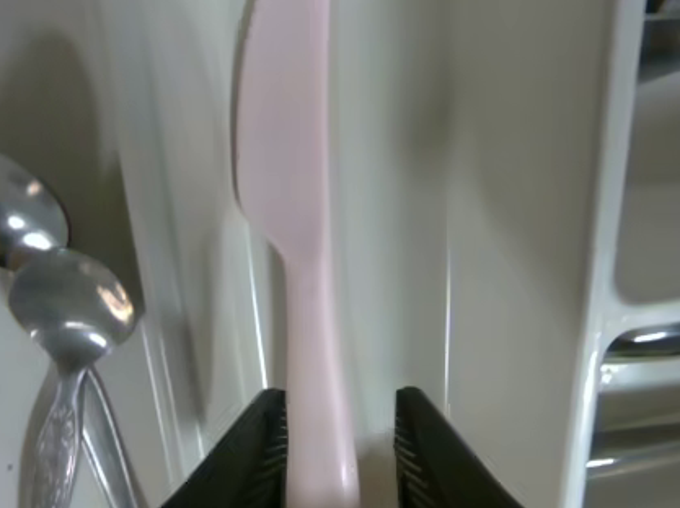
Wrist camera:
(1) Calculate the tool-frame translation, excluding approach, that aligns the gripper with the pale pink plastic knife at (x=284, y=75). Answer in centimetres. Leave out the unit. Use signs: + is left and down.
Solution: (1.3, -5.0)
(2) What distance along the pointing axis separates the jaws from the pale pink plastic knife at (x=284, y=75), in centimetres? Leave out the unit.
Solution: 5.5
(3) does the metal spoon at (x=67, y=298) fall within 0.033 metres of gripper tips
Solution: No.
